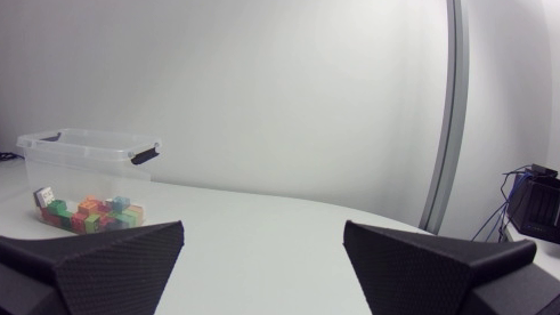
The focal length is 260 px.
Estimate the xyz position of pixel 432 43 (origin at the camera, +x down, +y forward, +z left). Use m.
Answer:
(-0.428, 0.791, -0.582)

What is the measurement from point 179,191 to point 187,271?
1.296 ft

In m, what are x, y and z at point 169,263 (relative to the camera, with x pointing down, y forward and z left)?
(0.040, 0.085, 0.041)

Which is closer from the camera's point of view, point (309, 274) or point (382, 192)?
point (309, 274)

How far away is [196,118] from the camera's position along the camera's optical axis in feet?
2.479

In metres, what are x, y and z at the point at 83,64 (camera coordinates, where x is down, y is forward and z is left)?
(-0.328, 0.667, 0.673)

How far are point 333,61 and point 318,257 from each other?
0.586 metres

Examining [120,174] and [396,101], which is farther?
[396,101]

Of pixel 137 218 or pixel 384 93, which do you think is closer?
pixel 137 218

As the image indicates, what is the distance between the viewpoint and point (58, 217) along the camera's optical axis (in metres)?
0.356

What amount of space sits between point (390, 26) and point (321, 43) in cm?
27.6

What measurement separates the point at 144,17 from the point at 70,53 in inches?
12.71

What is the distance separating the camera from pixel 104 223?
0.365 meters

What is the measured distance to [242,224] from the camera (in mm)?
568

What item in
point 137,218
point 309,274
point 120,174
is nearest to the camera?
point 120,174

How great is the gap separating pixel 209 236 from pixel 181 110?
43.0cm

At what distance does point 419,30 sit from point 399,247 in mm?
990

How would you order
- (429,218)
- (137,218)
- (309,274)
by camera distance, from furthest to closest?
(429,218), (137,218), (309,274)

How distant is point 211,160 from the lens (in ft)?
2.575

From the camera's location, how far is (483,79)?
2.669 ft

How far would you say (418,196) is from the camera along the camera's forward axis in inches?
35.27

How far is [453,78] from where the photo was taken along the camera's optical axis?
1.944ft

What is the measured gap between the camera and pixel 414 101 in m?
0.824
